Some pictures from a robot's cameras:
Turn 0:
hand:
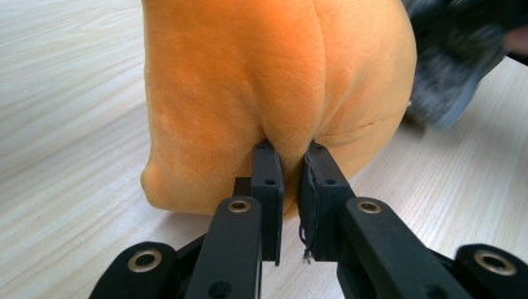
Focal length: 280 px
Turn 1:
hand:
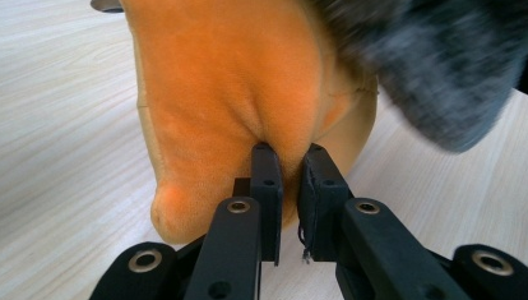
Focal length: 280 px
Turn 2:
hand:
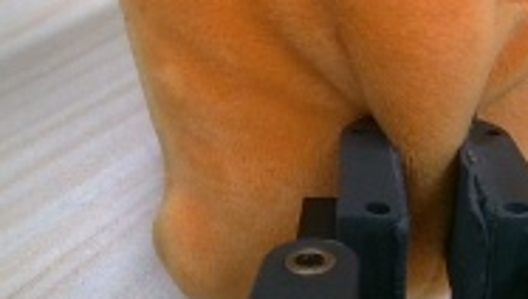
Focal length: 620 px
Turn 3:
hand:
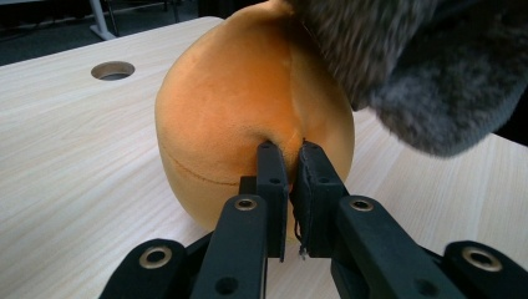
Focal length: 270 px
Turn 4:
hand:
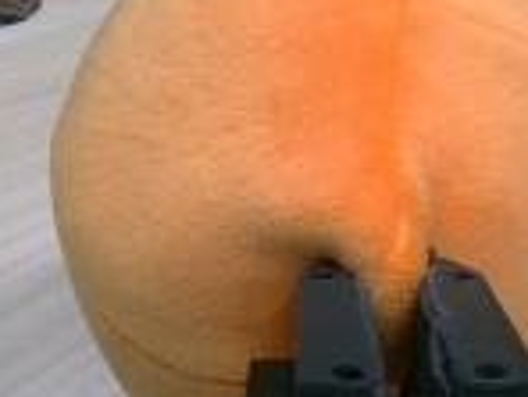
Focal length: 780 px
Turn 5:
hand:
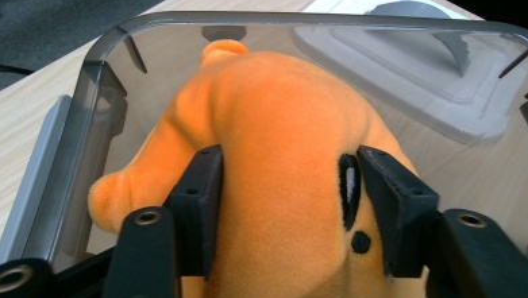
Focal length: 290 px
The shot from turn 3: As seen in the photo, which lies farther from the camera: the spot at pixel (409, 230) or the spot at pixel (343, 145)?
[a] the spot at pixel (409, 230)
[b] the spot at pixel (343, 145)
[a] the spot at pixel (409, 230)
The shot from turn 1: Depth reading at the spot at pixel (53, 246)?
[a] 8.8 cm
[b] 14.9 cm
[b] 14.9 cm
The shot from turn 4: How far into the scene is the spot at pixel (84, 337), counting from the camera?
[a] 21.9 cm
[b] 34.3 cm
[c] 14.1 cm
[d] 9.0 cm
[a] 21.9 cm
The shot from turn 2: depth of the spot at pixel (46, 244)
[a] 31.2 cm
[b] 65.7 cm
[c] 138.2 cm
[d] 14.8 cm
[d] 14.8 cm
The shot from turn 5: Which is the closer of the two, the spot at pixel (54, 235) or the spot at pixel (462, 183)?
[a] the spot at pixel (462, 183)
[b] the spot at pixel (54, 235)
[b] the spot at pixel (54, 235)
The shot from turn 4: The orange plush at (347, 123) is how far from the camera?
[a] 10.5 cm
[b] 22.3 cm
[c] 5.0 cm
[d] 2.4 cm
[a] 10.5 cm
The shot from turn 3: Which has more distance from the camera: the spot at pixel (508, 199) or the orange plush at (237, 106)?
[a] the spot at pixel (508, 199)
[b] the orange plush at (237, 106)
[a] the spot at pixel (508, 199)
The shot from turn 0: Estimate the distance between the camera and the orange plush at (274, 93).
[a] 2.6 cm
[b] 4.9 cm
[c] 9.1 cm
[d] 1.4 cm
[c] 9.1 cm
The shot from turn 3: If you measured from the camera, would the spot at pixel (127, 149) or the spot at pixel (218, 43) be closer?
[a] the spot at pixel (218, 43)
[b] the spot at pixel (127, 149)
[a] the spot at pixel (218, 43)
